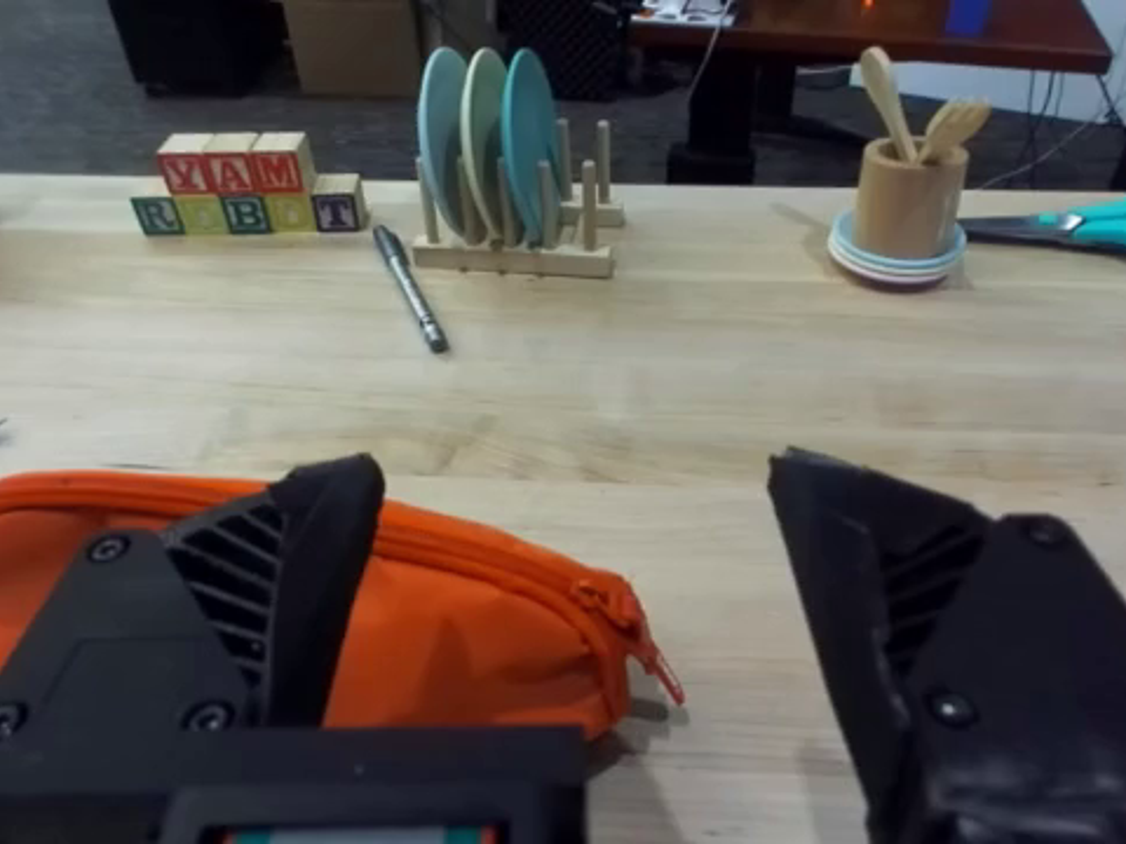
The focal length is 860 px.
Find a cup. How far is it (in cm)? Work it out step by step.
Position in the image: (906, 191)
Edge pixels: (859, 192), (954, 208)
Size in the image = √((954 - 859)² + (208 - 192)²) = 96 px
True size ≈ 5.4 cm
Distance = focal length · true size / size in the image = 860 · 5.4 / 96 = 48.4 cm
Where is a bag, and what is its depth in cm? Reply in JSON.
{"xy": [496, 631], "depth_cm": 25.0}
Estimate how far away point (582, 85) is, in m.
2.916
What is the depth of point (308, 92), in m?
3.192
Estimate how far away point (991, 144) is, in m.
2.518
